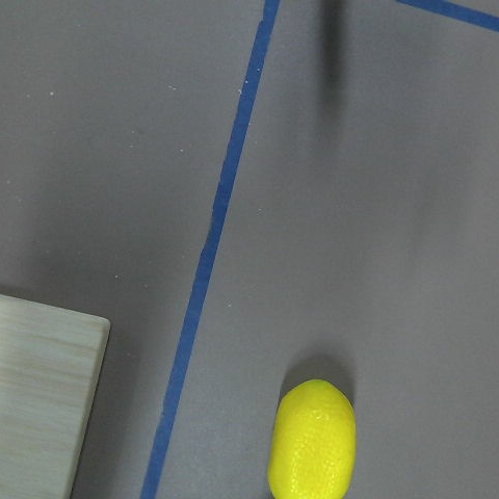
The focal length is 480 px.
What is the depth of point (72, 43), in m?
0.316
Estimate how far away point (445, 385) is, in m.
0.336
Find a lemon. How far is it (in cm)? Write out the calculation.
Position in the image: (313, 443)
Opposite edges: (272, 439), (356, 439)
Size in pixels = 356 - 272 = 84 px
True size ≈ 5.1 cm
Distance from the camera = focal length · true size / size in pixels = 480 · 5.1 / 84 = 29.1 cm
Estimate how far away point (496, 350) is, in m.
0.339
